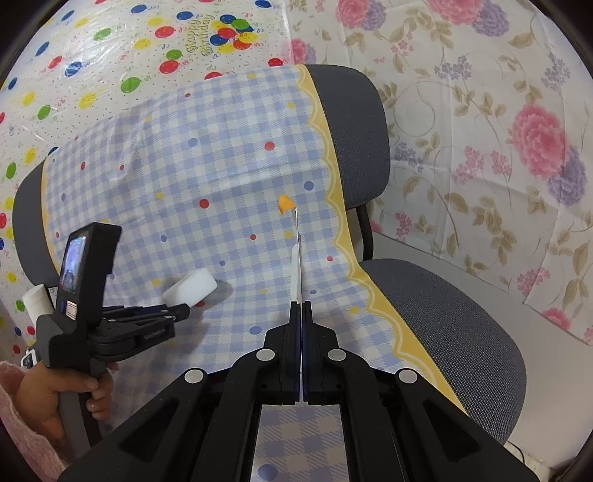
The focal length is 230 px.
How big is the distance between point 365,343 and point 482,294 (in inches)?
12.20

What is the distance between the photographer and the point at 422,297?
25.3cm

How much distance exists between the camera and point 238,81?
285 millimetres

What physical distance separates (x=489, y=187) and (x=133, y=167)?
22.42 inches

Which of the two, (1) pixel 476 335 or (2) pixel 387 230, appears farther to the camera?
(2) pixel 387 230

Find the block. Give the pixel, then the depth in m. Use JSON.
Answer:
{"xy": [189, 287], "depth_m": 0.273}

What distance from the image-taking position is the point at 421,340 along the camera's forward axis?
200 mm

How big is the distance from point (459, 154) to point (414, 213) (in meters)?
0.17

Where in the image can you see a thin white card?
[297,260]

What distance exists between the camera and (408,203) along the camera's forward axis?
43.4 cm

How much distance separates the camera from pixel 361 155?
0.33 meters

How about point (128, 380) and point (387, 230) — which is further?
point (387, 230)

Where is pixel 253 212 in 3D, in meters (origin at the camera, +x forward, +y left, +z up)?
(0.333, 0.067, 0.060)

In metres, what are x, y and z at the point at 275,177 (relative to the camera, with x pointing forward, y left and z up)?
(0.321, 0.035, 0.110)

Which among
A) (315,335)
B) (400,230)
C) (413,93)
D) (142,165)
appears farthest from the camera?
(400,230)

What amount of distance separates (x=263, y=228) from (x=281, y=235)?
29 millimetres

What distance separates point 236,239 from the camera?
341 millimetres

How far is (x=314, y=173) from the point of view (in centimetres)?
32.8

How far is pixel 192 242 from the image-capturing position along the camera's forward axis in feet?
1.08
